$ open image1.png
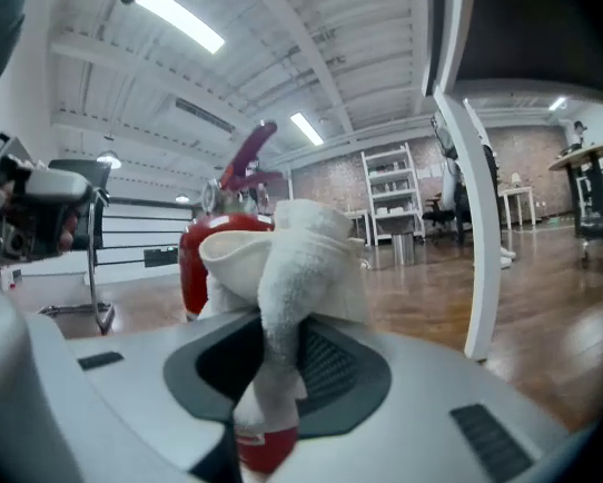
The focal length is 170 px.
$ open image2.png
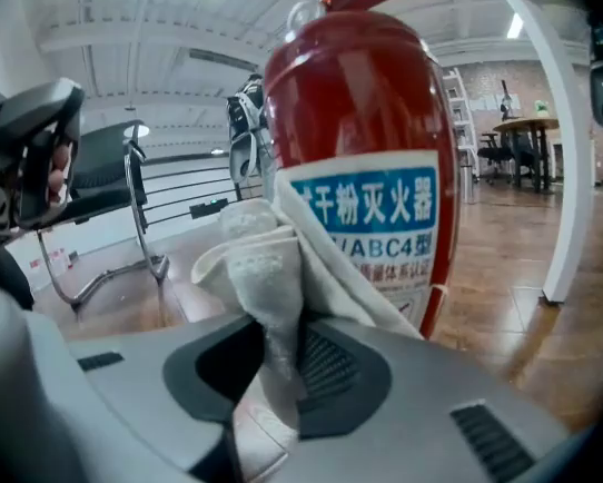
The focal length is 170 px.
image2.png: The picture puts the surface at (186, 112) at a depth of 11 ft.
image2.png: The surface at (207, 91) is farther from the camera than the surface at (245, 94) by 5 ft.
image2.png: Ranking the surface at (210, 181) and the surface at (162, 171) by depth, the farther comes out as the surface at (210, 181).
